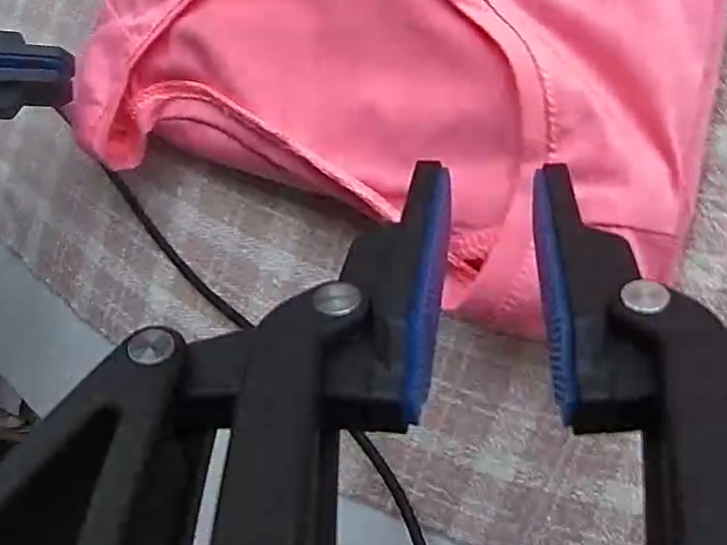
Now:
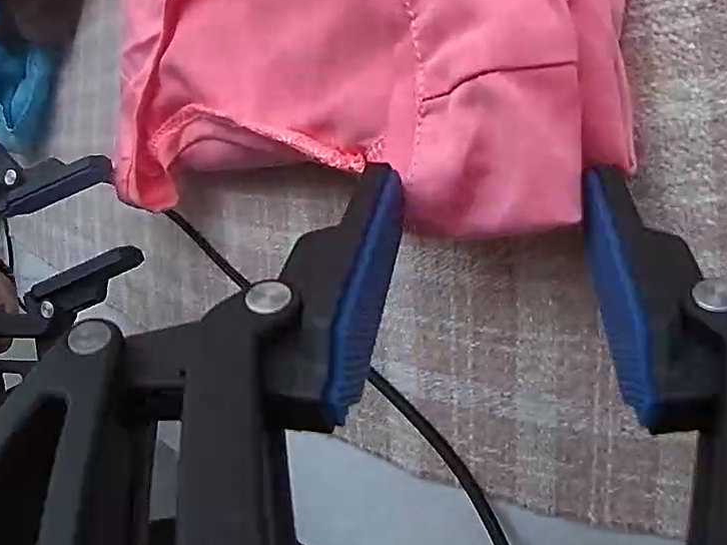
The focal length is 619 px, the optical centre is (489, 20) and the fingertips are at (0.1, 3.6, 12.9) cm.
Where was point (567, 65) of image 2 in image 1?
[669, 237]
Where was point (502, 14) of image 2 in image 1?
[642, 187]
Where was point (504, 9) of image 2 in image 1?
[645, 184]
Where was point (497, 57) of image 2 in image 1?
[628, 217]
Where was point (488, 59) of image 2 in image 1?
[620, 216]
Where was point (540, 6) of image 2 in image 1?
[666, 188]
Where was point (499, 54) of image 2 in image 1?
[631, 216]
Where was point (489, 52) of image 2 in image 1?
[623, 211]
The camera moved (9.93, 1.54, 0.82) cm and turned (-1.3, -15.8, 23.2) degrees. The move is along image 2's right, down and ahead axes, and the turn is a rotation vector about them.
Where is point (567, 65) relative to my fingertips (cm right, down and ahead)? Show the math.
Match in image 1: (669, 237)
Lens distortion: significant, but it mostly cancels in the depth
Without the rotation = (669, 237) rotated by (1.3, 15.8, -23.2) degrees = (953, 115)
Parallax in x = 953 - 567 = 386 px
Pixels from centre = 953 - 489 = 464 px
Depth = (focal length * move right - pixels from centre * move ahead) / parallax = (619 * 9.93 - 464 * 0.82) / 386 = (6146.67 - 380.48) / 386 = 5766.19 / 386 = 14.9 cm
Right of the camera = (x - centre x) * depth / focal length = (567 - 489) * 14.9 / 619 = 1.9 cm
Down from the camera = (y - centre y) * depth / focal length = (65 - 20) * 14.9 / 619 = 1.1 cm
From the fingertips = (right, down, depth) - fingertips = (1.9, 1.1, 14.9) - (0.1, 3.6, 12.9) = (1.8, -2.5, 2.0) cm
Would closing now pinch that exact spot? no
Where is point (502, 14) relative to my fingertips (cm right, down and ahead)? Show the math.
Match in image 1: (642, 187)
Lens distortion: small
Without the rotation = (642, 187) rotated by (1.3, 15.8, -23.2) degrees = (897, 73)
Parallax in x = 897 - 502 = 395 px
Pixels from centre = 897 - 489 = 408 px
Depth = (focal length * move right - pixels from centre * move ahead) / parallax = (619 * 9.93 - 408 * 0.82) / 395 = (6146.67 - 334.56) / 395 = 5812.11 / 395 = 14.7 cm
Right of the camera = (x - centre x) * depth / focal length = (502 - 489) * 14.7 / 619 = 0.3 cm
Down from the camera = (y - centre y) * depth / focal length = (14 - 20) * 14.7 / 619 = -0.1 cm
From the fingertips = (right, down, depth) - fingertips = (0.3, -0.1, 14.7) - (0.1, 3.6, 12.9) = (0.2, -3.7, 1.8) cm
Would closing now pinch that exact spot? no
